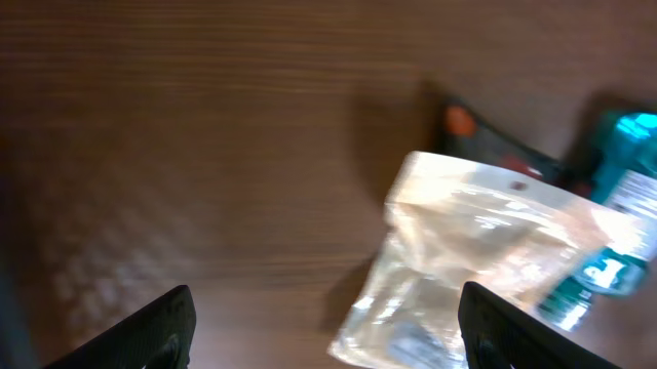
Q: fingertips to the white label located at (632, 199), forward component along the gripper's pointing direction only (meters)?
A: 0.138
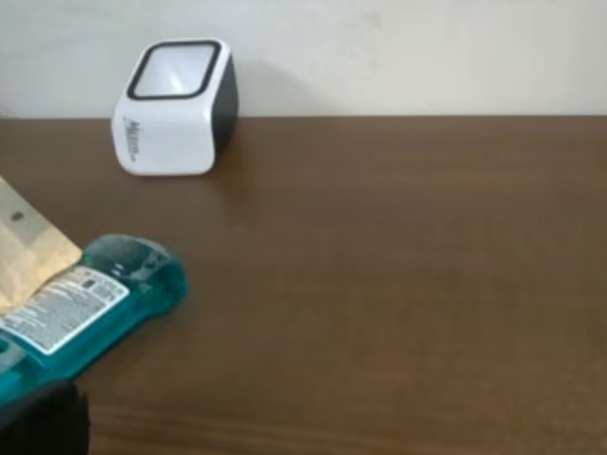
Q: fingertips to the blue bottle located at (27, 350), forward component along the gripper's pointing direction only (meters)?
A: 0.174
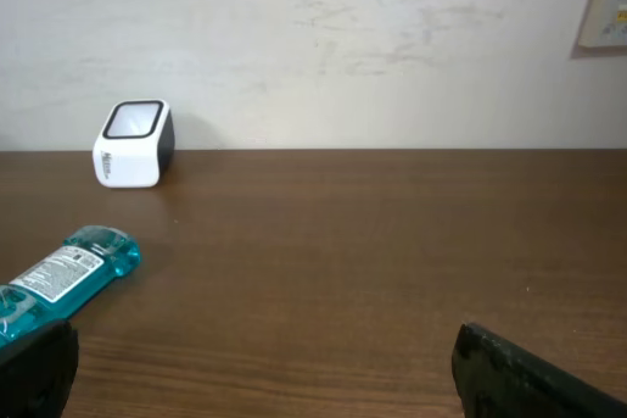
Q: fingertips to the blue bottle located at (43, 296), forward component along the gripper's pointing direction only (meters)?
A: 0.179
